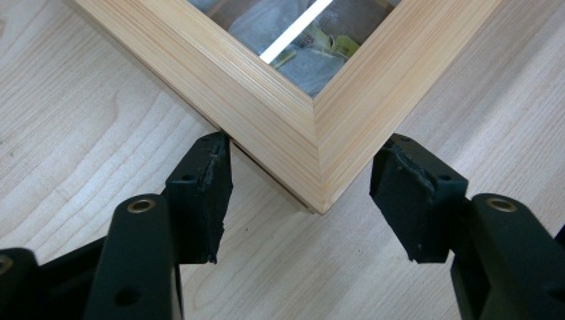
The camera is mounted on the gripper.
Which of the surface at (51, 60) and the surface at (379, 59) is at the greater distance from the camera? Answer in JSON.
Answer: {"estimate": "surface at (51, 60)"}
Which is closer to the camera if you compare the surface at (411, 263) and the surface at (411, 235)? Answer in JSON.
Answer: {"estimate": "surface at (411, 235)"}
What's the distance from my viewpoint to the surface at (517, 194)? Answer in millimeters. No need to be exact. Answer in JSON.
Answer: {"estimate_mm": 173}
